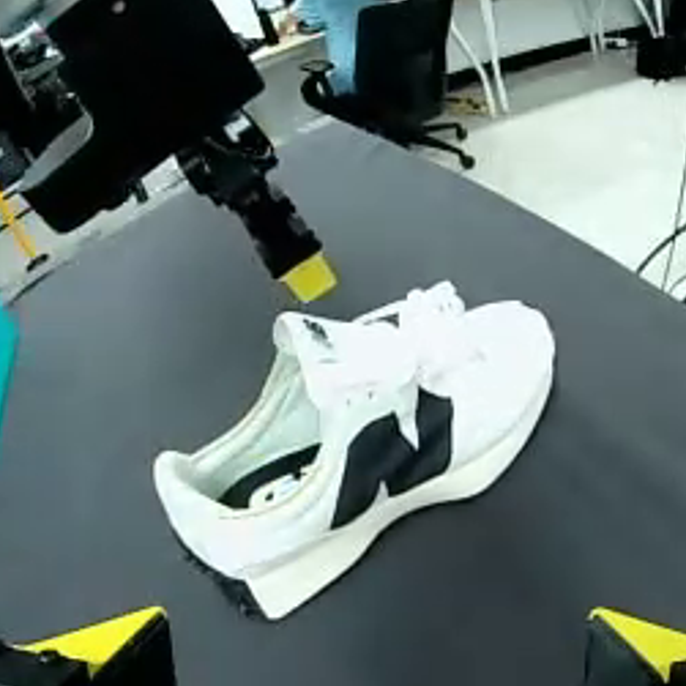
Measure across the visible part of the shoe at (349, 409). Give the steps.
Physical size ≈ 14.4 cm
Edge pixels: (290, 315), (412, 510)
Size in pixels = sqrt((412 - 290)^2 + (510 - 315)^2) = 230 px
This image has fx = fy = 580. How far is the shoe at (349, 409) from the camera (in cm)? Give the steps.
Distance = focal length * physical size / size in pixels = 580 * 14.4 / 230 = 36.3 cm
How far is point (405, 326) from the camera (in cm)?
35.7
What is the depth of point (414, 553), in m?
0.359
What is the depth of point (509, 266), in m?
0.547
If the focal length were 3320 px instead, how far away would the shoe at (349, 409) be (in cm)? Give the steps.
Distance = focal length * physical size / size in pixels = 3320 * 14.4 / 230 = 207.9 cm
